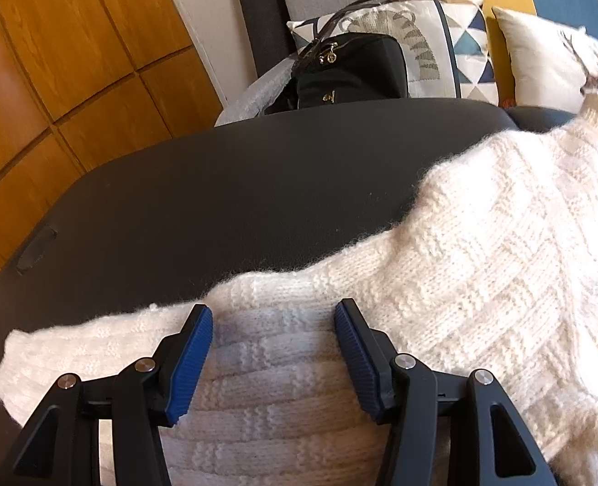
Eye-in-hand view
depth of point (113, 150)
Give it in cm. Answer in JSON.
Answer:
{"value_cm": 68.0}
depth of point (338, 43)
Give it in cm. Answer in JSON.
Answer:
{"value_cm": 49.2}
depth of point (369, 429)
Give it in cm. Answer in JSON.
Answer:
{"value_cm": 7.7}
depth of point (189, 472)
Give it in cm. Answer in JSON.
Answer:
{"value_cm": 7.6}
